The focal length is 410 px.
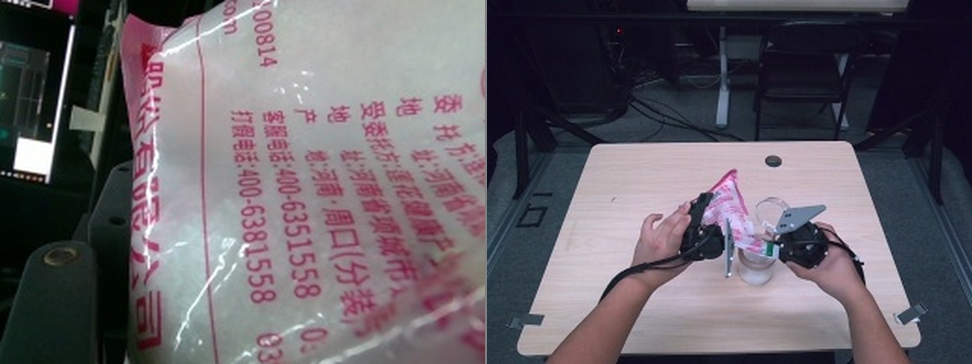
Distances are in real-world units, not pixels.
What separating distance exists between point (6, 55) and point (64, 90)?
25.6cm

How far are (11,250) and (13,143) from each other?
480mm

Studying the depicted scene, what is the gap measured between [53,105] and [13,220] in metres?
0.531

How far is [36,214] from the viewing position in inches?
66.10

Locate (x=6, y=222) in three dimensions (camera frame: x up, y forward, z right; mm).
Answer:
(-175, 1650, -1028)

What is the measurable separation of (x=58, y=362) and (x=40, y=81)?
5.831ft

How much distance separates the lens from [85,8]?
161.4cm

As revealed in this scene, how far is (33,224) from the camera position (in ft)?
5.517

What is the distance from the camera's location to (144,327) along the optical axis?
0.243ft

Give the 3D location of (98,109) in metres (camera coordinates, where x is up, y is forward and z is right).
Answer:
(0.247, 1.343, -0.492)

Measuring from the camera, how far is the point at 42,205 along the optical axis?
1.680 m

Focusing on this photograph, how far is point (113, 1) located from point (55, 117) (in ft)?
1.702

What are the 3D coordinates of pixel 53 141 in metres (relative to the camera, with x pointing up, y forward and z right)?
(0.171, 1.626, -0.794)

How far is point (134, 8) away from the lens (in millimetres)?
1217

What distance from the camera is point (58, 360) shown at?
5.2 centimetres

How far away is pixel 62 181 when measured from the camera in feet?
5.447

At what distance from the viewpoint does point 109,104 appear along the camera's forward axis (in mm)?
1226
